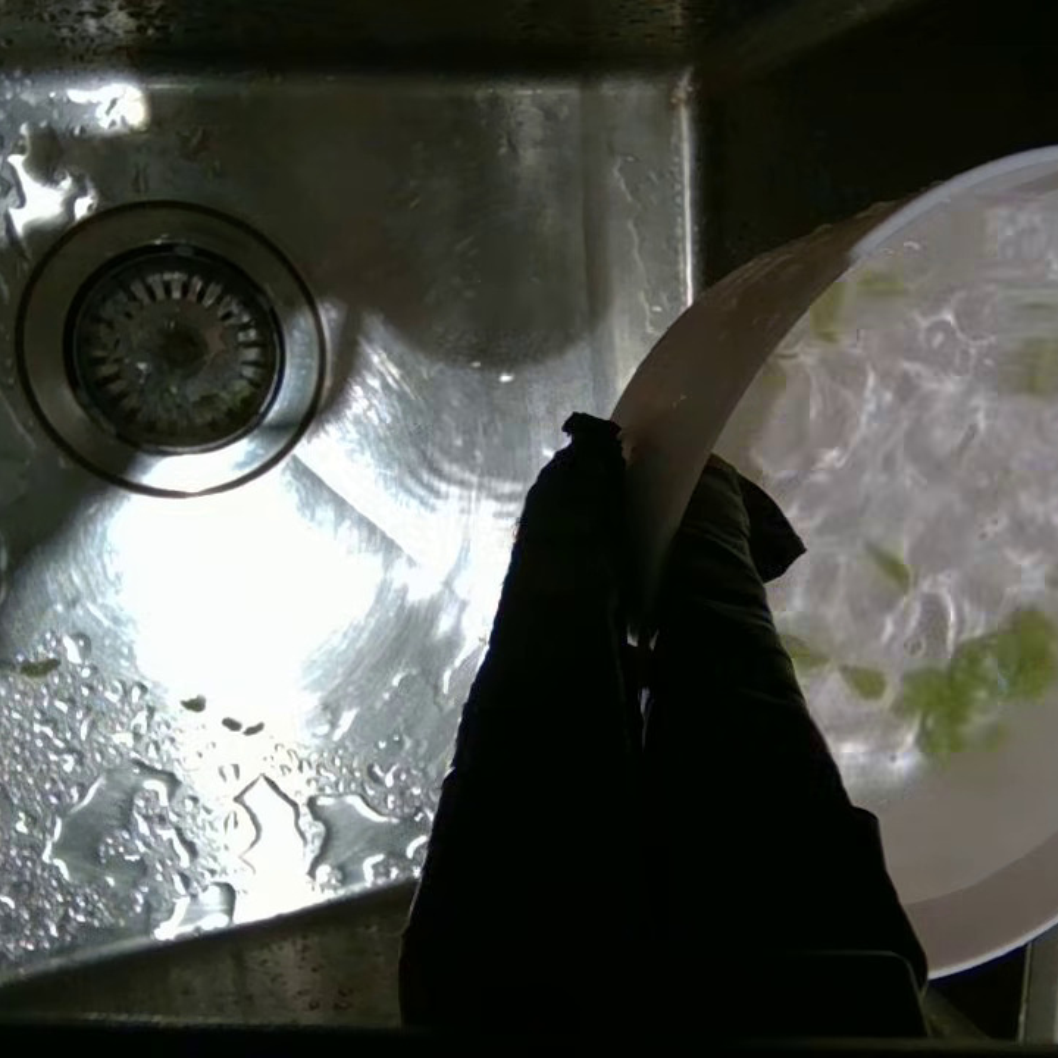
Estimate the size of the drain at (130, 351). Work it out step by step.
Real size ≈ 11.6 cm
Edge pixels: (19, 358), (321, 340)
Size in the image = √((321 − 19)² + (358 − 340)²) = 303 px
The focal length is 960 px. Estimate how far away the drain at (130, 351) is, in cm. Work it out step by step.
Distance from the camera = focal length × real size / size in the image = 960 × 11.6 / 303 = 36.8 cm
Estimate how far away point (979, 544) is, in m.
0.183
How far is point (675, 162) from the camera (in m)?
0.427
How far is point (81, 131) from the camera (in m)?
0.353
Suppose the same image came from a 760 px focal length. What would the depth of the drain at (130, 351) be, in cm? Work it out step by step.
Distance from the camera = focal length × real size / size in the image = 760 × 11.6 / 303 = 29.1 cm
